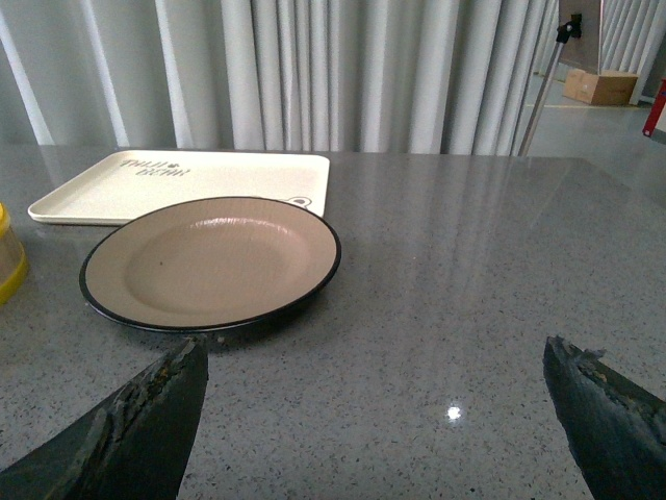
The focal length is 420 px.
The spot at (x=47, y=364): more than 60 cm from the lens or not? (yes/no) no
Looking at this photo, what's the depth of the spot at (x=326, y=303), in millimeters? 391 mm
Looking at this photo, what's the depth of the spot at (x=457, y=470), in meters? 0.249 m
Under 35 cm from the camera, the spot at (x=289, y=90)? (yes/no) no
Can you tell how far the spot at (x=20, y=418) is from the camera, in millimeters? 276 mm
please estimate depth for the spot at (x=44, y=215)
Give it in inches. 20.5 in
